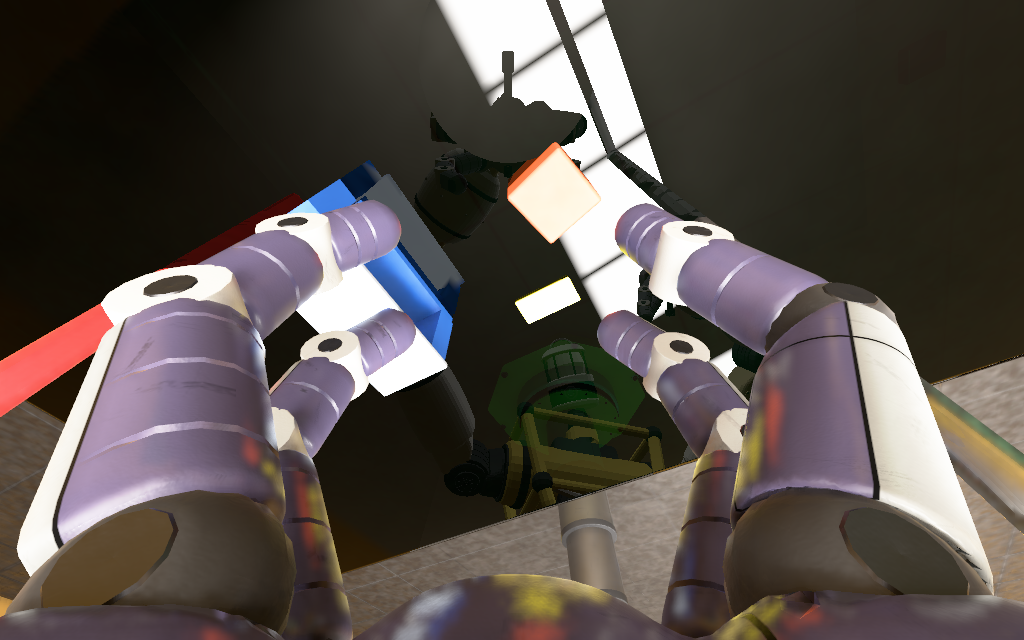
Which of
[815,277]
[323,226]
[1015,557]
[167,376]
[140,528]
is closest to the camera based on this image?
[140,528]

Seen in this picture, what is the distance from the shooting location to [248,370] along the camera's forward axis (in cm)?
8.5

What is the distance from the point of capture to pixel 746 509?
68 mm

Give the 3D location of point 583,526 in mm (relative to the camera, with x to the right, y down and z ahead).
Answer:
(188, 542, 1014)

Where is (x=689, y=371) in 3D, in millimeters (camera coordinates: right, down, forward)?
(78, 23, 169)

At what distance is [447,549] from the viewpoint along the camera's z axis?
2.15m

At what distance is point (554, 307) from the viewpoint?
0.39 m

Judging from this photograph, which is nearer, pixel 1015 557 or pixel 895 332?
pixel 895 332

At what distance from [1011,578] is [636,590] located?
7.620 feet

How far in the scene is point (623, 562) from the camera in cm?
225.0

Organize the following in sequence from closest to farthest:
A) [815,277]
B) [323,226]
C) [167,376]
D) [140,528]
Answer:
[140,528]
[167,376]
[815,277]
[323,226]

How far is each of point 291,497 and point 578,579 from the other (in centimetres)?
102.3

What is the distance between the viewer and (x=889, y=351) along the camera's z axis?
82mm

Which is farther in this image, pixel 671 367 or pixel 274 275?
pixel 671 367

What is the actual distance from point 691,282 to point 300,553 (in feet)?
0.48

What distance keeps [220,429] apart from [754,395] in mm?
108

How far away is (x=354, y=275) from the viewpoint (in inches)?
11.17

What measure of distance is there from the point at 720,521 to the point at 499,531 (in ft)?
7.28

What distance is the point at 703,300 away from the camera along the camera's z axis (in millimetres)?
133

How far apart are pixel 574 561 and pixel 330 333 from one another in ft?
3.34

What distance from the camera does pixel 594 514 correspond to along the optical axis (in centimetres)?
103.3

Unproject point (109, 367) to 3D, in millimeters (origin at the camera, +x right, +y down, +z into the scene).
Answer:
(-79, 9, 75)
